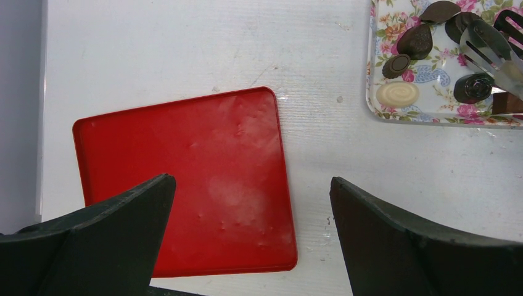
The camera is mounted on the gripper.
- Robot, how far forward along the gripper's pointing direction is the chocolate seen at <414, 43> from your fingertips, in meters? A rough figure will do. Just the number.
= 0.16
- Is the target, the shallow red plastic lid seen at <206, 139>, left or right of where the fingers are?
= left
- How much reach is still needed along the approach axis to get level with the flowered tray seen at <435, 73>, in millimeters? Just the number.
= 147
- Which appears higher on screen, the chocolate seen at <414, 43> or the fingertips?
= the chocolate seen at <414, 43>
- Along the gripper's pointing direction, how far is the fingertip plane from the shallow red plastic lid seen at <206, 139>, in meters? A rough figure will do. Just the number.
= 0.12
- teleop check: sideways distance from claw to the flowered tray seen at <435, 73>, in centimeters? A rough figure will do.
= 18 to the right
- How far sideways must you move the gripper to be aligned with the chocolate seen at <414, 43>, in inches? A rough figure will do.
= 6 to the right
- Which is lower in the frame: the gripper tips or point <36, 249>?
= point <36, 249>
